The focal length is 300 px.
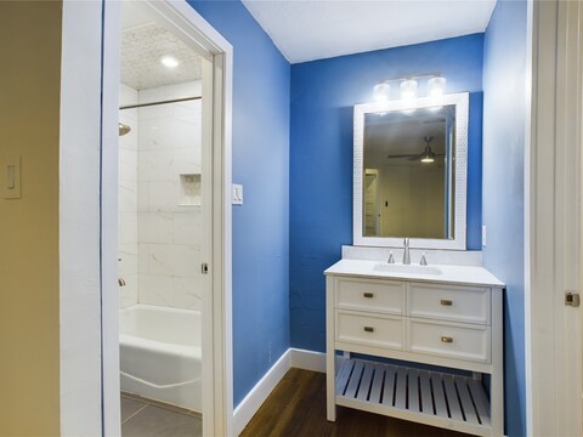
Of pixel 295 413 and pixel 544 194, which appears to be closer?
pixel 544 194

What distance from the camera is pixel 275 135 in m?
2.05

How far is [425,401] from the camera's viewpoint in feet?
5.40

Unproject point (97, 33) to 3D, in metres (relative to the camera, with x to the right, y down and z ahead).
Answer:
(-0.55, -0.53, 0.85)

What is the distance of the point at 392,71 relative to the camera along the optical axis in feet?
6.82

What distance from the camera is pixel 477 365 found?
4.73 feet

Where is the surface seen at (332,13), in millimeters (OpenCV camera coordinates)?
(231, -1169, 1710)

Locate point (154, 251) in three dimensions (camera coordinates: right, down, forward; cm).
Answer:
(-123, 30, 268)

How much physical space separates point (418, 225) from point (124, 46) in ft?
7.64

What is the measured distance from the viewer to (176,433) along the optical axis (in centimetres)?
164

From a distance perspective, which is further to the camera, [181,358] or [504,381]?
[181,358]

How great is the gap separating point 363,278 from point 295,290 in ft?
2.53

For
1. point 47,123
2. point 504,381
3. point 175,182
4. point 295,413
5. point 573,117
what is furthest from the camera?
point 175,182

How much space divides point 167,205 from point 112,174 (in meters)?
1.84

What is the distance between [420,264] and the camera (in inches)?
76.5

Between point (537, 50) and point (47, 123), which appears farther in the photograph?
point (537, 50)

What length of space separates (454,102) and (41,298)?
2267 millimetres

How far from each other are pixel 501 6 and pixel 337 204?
138 centimetres

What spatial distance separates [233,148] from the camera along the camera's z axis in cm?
157

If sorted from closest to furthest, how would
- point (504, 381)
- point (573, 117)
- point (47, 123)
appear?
point (47, 123) → point (573, 117) → point (504, 381)

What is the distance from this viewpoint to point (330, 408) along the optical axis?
167 cm

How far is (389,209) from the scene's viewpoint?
2.09 metres

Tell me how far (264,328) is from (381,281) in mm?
803
